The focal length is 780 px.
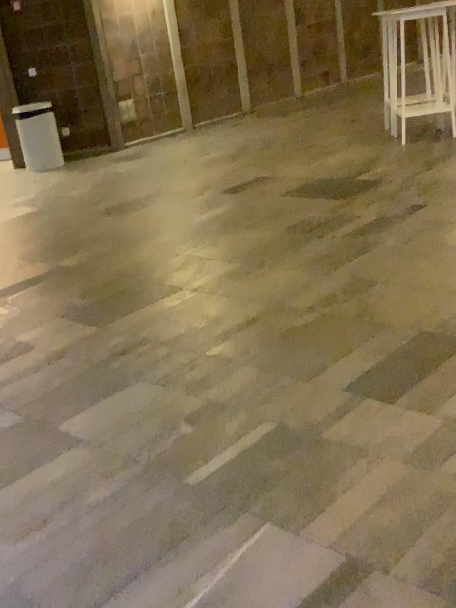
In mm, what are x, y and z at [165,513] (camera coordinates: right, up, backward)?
(-189, -638, -2372)

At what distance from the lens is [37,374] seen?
3531 mm

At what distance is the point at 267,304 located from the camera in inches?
153

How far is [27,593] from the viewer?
2.11 meters

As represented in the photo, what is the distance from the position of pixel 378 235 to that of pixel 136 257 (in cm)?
153

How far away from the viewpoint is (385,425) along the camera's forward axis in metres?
2.67

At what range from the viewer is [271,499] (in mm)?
2369

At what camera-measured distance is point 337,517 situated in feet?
7.32

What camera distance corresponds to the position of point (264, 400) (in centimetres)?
299

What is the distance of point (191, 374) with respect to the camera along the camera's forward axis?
3.30m

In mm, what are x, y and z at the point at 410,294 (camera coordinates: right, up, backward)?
(882, 48, -3750)

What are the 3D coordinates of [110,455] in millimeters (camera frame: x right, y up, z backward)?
(-416, -536, -2764)

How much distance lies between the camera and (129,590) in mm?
2060
